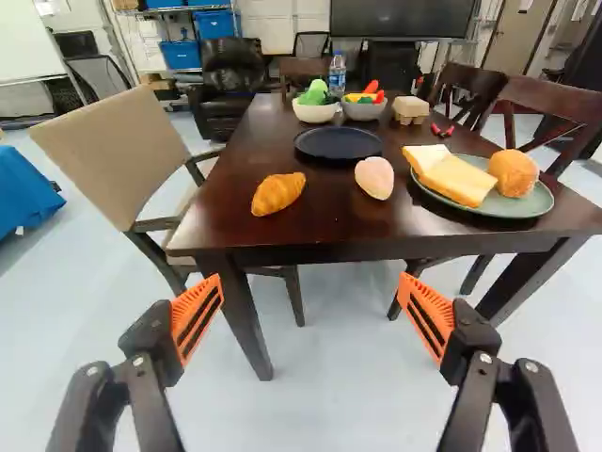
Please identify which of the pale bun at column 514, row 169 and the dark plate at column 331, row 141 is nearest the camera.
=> the pale bun
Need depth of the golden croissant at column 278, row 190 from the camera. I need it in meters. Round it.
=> ~0.40 m
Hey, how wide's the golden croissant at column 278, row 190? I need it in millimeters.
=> ~65 mm
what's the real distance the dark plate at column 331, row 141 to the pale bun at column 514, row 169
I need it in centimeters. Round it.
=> ~43 cm
